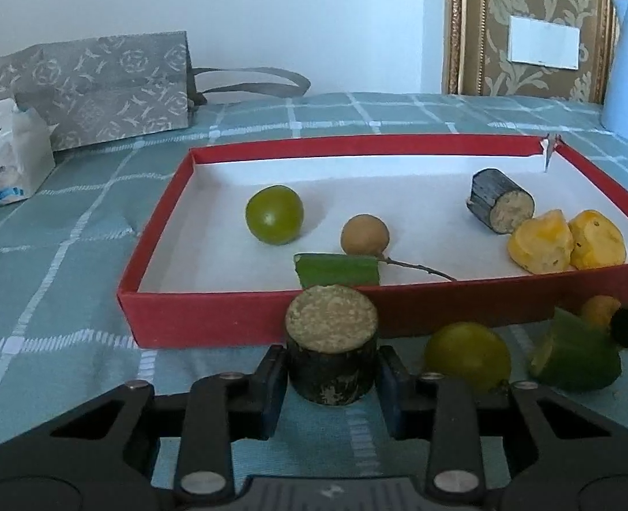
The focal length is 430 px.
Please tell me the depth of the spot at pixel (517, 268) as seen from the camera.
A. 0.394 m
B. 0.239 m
B
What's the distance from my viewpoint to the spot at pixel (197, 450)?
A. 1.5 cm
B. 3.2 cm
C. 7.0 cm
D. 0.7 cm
C
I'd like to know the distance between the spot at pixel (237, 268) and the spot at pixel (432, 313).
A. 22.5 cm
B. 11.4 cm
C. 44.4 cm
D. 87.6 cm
B
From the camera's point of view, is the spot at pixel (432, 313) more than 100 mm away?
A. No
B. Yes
B
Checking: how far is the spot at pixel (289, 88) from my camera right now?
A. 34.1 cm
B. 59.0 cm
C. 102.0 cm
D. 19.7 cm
B
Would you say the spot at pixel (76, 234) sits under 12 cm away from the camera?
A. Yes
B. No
B
